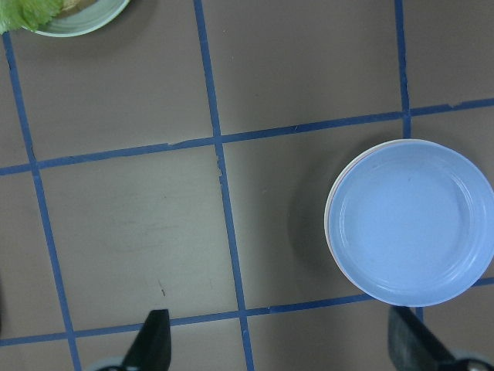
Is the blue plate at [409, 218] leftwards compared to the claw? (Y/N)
N

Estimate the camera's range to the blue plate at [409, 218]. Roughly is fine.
0.47 m

